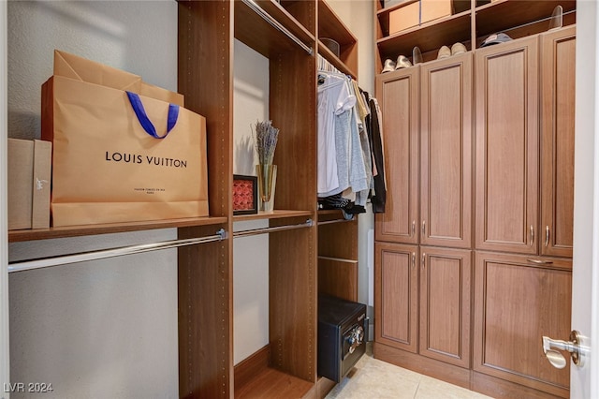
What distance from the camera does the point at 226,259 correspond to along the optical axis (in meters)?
1.15

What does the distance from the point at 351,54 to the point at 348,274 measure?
1.74 metres

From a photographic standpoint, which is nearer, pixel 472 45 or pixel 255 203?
pixel 255 203

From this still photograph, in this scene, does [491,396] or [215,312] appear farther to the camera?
[491,396]

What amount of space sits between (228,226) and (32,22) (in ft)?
3.01

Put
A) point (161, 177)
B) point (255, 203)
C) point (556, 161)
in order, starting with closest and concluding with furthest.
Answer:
point (161, 177), point (255, 203), point (556, 161)

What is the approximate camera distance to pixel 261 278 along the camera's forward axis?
6.12 feet

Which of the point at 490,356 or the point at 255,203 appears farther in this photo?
the point at 490,356

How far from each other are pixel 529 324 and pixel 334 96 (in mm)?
1822

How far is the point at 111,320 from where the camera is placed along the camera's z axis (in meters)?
1.12

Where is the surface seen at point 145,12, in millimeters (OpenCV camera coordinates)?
(-654, -793, 1211)

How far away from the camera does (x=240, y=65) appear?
1701mm

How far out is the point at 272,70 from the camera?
1869 mm

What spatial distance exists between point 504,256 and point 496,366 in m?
0.71

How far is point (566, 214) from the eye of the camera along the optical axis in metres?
1.63

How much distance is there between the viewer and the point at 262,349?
6.09 feet

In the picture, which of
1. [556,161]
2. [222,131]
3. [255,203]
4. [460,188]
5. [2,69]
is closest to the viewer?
[2,69]

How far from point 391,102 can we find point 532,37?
883mm

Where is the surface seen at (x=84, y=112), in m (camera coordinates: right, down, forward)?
(-0.59, -0.24, 0.79)

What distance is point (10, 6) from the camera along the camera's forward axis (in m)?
0.89

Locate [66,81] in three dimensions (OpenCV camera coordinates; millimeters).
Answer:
(-616, -311, 756)

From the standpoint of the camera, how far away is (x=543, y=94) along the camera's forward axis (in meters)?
1.71

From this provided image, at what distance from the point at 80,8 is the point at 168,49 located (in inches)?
12.9
